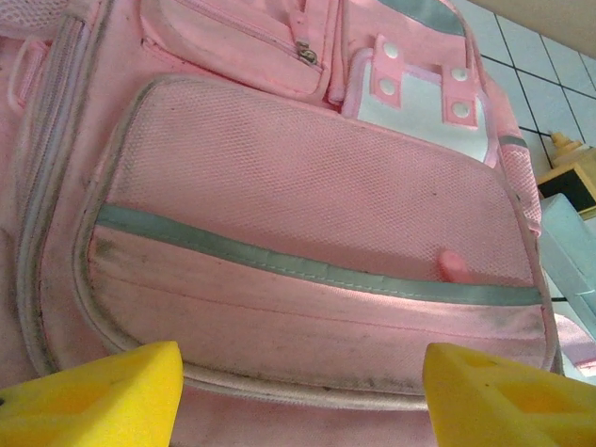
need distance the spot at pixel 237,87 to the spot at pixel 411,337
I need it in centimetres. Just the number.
15

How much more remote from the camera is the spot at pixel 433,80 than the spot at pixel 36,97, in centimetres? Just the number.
12

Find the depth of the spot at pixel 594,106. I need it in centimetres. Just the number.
55

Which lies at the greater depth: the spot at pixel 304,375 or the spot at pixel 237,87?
spot at pixel 237,87

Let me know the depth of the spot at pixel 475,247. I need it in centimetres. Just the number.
20

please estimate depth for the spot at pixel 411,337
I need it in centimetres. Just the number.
16

